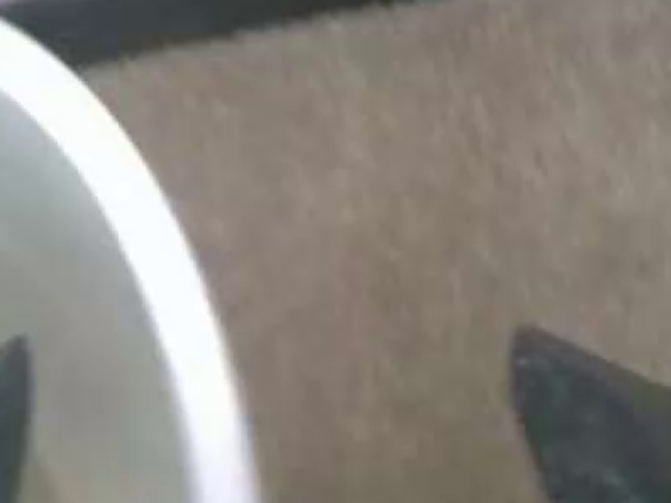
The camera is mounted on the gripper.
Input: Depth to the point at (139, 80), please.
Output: Maybe 50.3 centimetres.
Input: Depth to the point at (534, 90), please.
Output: Maybe 45.3 centimetres.
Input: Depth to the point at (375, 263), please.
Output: Maybe 43.3 centimetres.
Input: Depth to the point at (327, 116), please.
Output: Maybe 46.9 centimetres.
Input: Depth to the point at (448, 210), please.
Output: Maybe 43.7 centimetres.
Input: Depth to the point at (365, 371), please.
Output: Maybe 41.3 centimetres.
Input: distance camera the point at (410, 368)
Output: Estimated at 41.0 centimetres.
